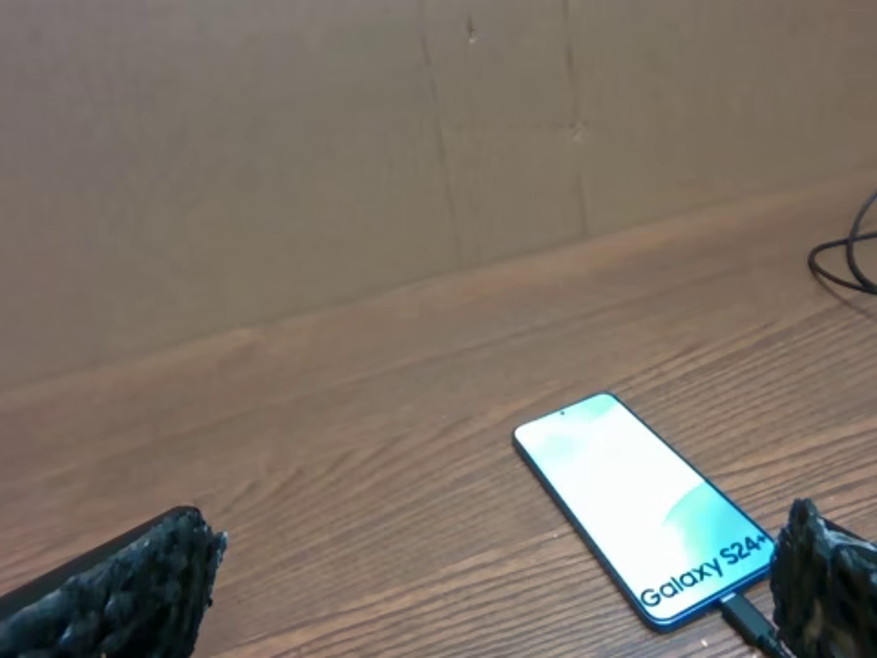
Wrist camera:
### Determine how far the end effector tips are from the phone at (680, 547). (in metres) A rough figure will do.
0.22

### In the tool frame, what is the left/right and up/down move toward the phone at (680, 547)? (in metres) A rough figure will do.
right: 0.09, down: 0.15

